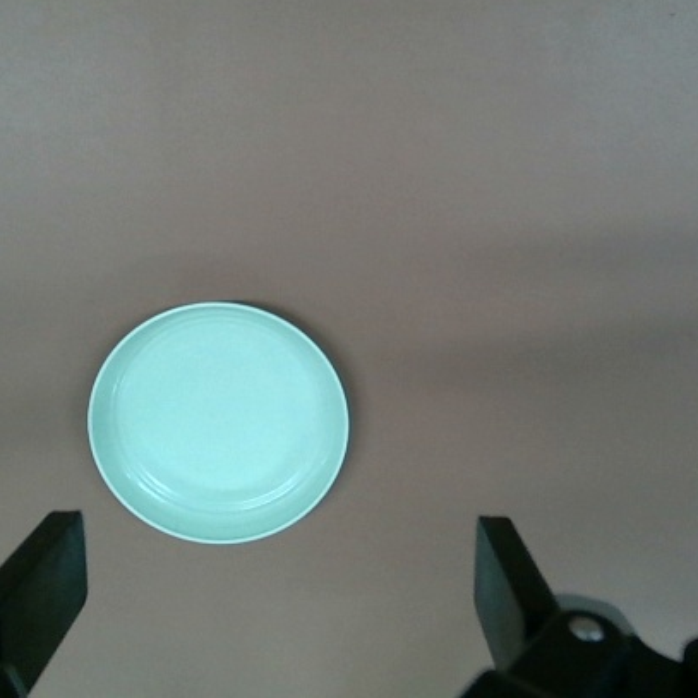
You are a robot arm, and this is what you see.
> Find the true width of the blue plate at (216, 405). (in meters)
0.197m.
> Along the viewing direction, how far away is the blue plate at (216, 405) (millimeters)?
527mm.
